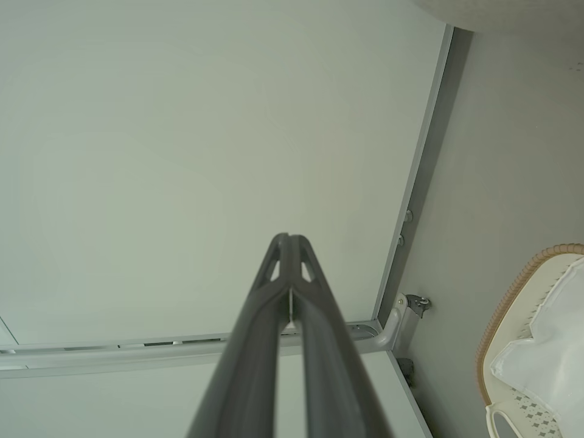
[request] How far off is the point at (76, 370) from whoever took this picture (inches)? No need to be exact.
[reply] 31 inches
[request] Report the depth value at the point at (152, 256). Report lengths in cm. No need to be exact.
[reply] 77 centimeters
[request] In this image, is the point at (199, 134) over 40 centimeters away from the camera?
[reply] yes
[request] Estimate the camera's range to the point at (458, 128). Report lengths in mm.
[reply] 694 millimeters
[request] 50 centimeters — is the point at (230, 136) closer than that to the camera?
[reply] no
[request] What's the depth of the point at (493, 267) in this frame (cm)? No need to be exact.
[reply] 61 centimeters
